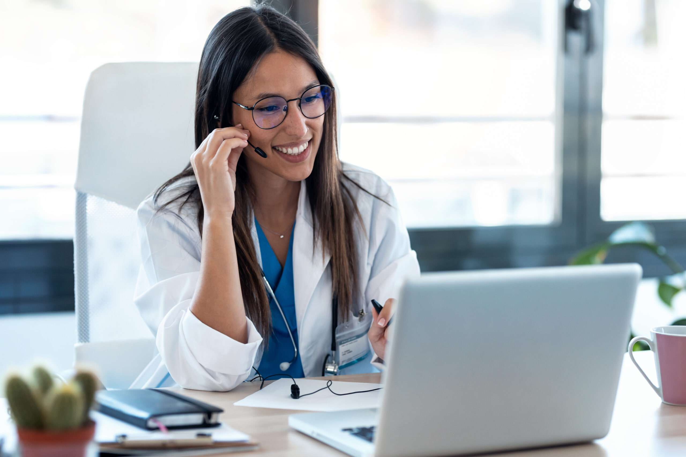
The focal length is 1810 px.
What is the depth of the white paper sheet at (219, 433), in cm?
220.3
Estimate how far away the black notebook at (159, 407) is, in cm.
221.9
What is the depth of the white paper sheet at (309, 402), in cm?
234.9
